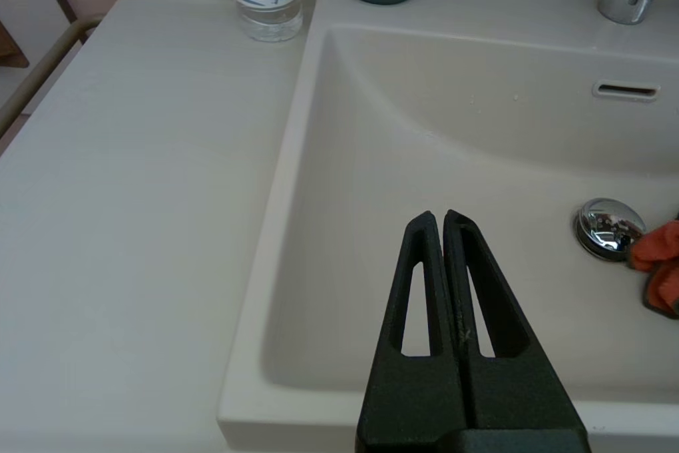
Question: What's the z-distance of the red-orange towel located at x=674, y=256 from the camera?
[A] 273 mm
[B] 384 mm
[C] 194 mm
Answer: B

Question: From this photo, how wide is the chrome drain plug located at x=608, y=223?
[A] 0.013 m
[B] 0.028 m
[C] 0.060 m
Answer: C

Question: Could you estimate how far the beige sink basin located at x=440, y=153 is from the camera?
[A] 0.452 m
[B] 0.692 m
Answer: A

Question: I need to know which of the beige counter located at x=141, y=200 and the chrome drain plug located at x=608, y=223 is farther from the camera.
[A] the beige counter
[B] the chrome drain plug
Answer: B

